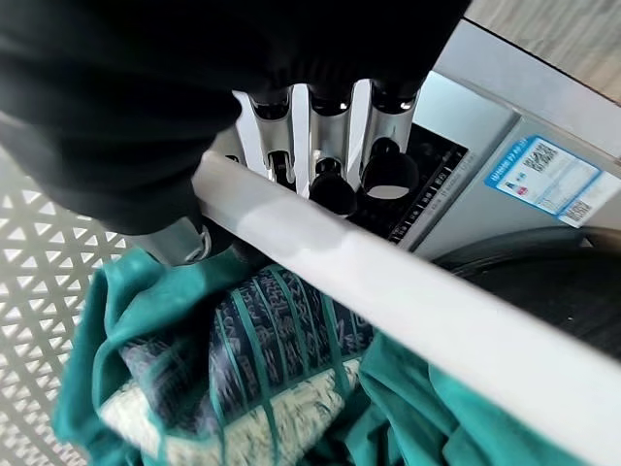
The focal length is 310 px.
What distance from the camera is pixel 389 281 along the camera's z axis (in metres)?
0.09

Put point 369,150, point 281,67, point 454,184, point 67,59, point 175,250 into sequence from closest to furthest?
point 67,59, point 281,67, point 175,250, point 369,150, point 454,184

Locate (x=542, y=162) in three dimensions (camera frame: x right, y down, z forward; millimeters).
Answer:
(260, -89, 325)

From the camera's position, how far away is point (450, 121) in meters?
0.32

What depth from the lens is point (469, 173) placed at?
34.2 cm

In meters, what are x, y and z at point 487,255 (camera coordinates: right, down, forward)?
(0.239, 0.011, 0.385)

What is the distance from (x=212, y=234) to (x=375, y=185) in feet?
0.21

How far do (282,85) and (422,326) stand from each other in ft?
0.23

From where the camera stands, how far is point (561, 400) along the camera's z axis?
0.237 feet

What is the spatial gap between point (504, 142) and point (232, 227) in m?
0.34

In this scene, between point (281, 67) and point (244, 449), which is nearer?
point (281, 67)

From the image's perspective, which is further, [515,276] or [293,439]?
[515,276]

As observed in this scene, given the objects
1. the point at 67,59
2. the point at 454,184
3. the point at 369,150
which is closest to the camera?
the point at 67,59

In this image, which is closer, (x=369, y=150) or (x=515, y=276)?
(x=369, y=150)

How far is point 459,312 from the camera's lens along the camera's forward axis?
80mm

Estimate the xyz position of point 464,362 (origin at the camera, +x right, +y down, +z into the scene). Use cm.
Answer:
(4.3, 3.0, 7.9)

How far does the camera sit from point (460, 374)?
0.08m

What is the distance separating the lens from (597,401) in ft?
0.23

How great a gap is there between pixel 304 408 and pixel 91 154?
135 millimetres

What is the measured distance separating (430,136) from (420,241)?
5.17 inches

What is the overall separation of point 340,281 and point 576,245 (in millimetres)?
414

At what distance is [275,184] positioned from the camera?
100mm

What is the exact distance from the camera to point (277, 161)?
139 mm
